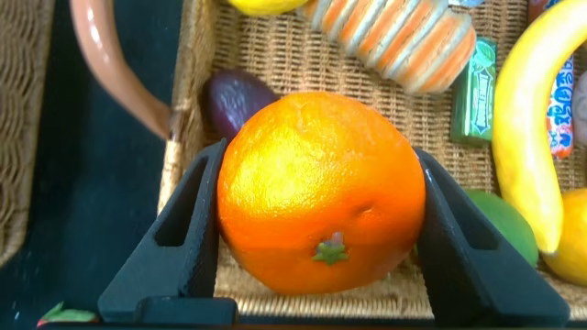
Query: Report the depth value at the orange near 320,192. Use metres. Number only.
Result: 0.081
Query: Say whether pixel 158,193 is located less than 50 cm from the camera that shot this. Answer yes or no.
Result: yes
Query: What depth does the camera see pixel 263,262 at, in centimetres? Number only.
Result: 9.3
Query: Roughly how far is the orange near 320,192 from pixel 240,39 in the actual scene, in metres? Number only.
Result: 0.190
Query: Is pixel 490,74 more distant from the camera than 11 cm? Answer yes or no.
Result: yes
